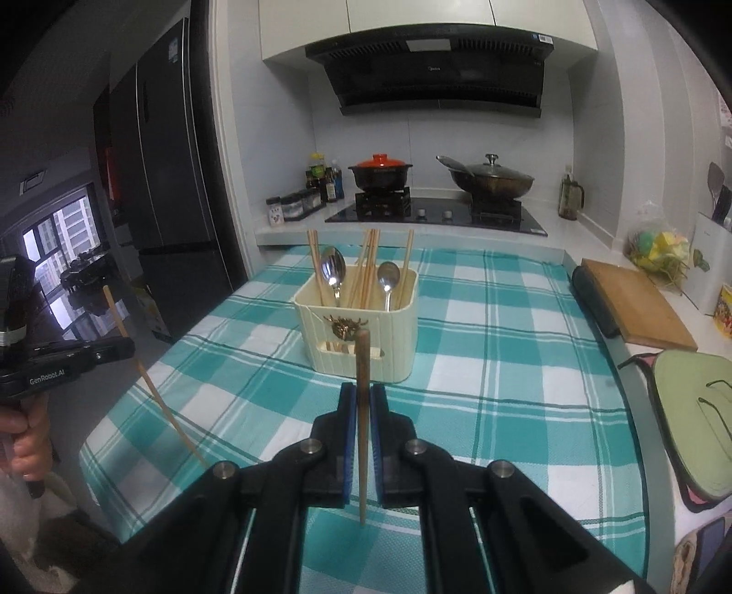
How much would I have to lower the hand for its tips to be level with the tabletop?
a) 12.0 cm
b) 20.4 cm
b) 20.4 cm

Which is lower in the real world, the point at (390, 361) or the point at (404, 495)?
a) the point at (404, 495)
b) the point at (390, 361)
b) the point at (390, 361)

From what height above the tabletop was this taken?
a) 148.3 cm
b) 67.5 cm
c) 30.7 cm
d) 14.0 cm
c) 30.7 cm

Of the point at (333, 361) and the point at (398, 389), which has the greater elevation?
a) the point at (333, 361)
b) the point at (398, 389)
a) the point at (333, 361)

